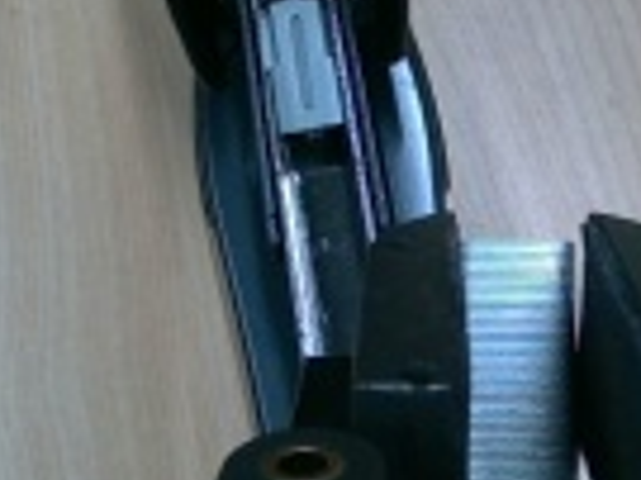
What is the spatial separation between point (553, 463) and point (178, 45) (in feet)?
0.586

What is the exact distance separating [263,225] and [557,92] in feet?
0.255

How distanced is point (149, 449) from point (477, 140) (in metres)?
0.098

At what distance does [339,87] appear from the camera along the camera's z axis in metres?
0.196

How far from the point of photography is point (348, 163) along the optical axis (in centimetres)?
19.5

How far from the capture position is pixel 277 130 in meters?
0.194

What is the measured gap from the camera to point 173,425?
0.219 meters

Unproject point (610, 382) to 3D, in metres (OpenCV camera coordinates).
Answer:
(0.025, 0.012, 0.087)

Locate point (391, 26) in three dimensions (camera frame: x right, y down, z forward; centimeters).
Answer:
(1.5, -4.2, 20.1)

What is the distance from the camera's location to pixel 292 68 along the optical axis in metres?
0.198

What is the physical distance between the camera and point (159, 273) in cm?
23.2

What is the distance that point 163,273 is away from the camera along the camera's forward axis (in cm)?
23.1

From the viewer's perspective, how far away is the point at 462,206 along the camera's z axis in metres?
0.230

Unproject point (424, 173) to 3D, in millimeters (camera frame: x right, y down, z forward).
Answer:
(23, -14, 218)

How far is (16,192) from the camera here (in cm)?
24.3
